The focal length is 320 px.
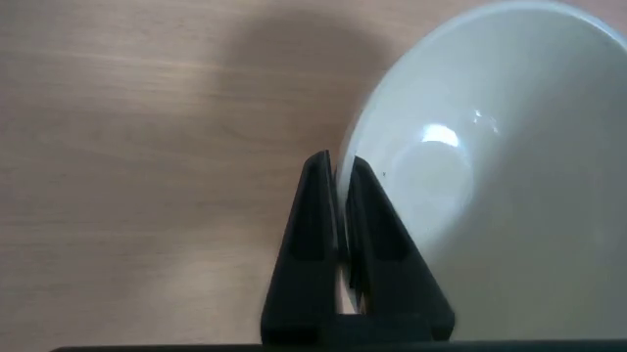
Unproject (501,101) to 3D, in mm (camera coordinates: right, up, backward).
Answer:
(90, 37, -151)

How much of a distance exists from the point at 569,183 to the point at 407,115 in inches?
3.32

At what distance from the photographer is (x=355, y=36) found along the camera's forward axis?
18.0 cm

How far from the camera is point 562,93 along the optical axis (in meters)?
0.139

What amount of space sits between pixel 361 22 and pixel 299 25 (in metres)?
0.039

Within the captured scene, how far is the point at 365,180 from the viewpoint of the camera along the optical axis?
0.095m

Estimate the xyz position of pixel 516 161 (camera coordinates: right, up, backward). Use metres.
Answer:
(0.104, 0.009, -0.162)

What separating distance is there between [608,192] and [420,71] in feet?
0.331

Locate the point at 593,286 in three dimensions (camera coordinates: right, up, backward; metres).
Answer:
(0.121, -0.046, -0.136)

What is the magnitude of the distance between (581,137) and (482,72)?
5.5cm

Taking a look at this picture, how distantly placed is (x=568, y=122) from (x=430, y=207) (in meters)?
0.072

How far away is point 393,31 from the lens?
0.624ft

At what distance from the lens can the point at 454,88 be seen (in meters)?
0.145

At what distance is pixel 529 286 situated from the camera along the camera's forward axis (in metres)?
0.150

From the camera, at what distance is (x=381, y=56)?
18.2 cm

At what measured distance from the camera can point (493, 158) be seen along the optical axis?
0.544 ft

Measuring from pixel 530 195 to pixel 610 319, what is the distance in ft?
0.194

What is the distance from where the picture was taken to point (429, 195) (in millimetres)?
166
